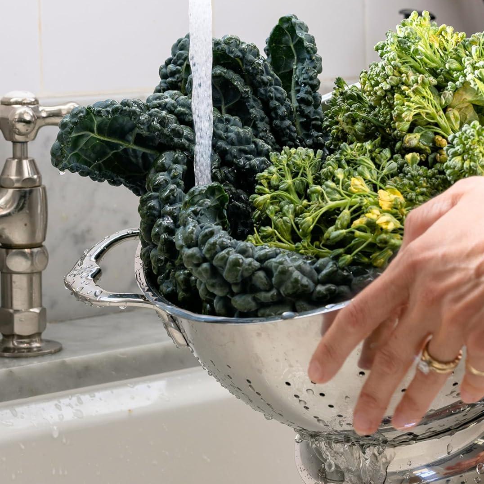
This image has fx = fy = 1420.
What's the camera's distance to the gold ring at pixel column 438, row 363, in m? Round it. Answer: 0.65
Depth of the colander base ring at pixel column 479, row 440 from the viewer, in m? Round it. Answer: 0.75
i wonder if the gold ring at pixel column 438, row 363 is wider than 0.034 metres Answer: nope
